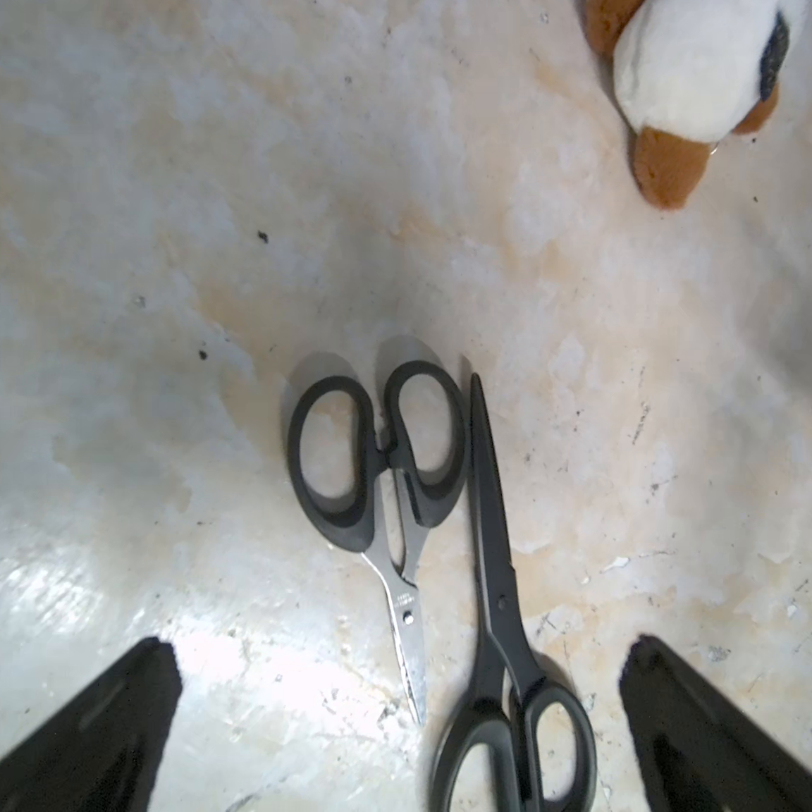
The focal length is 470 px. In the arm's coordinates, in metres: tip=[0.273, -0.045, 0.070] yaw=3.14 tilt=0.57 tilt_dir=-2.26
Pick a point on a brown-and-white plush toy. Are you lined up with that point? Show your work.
Brown-and-white plush toy: at (695, 29)
Spot straight below the gripper: (341, 553)
Offset right in the image: about 0.102 m
Offset up in the image: about 0.151 m
Image right, in the arm's axes = (cos(yaw), sin(yaw)) = (cos(3.14), sin(3.14)) = (-1.000, 0.002)
Image up, in the arm's axes = (-sin(yaw), cos(yaw)) = (-0.002, -1.000)
Move = offset right * image right + offset up * image up = 0.102 * (-1.000, 0.002) + 0.151 * (-0.002, -1.000) = (-0.102, -0.151) m
New position = tip + move = (0.273, -0.045) + (-0.102, -0.151) = (0.171, -0.196) m
Length of the move = sqrt((-0.102)^2 + (-0.151)^2) = 0.182 m
Lined up (within 0.02 m)? 0.182 >= 0.02, so no
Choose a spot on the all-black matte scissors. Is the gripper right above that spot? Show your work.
All-black matte scissors: at (479, 725)
Spot straight below the gripper: (341, 553)
Offset right in the image: about 0.045 m
Offset up in the image: about -0.060 m
Image right, in the arm's axes = (cos(yaw), sin(yaw)) = (cos(3.14), sin(3.14)) = (-1.000, 0.002)
Image up, in the arm's axes = (-sin(yaw), cos(yaw)) = (-0.002, -1.000)
Move = offset right * image right + offset up * image up = 0.045 * (-1.000, 0.002) + (-0.060) * (-0.002, -1.000) = (-0.045, 0.060) m
New position = tip + move = (0.273, -0.045) + (-0.045, 0.060) = (0.228, 0.015) m
Length of the move = sqrt((-0.045)^2 + 0.060^2) = 0.075 m
Lined up (within 0.02 m)? 0.075 >= 0.02, so no
